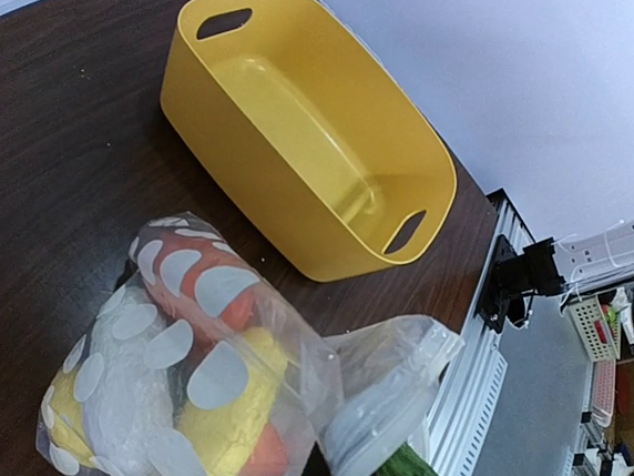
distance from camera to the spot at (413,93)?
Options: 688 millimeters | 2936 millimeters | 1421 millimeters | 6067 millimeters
688 millimeters
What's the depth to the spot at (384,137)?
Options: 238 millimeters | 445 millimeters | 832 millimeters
445 millimeters
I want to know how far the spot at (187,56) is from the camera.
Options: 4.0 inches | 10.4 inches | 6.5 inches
10.4 inches
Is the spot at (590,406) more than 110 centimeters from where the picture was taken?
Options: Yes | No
No
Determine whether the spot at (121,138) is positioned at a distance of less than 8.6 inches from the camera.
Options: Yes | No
No
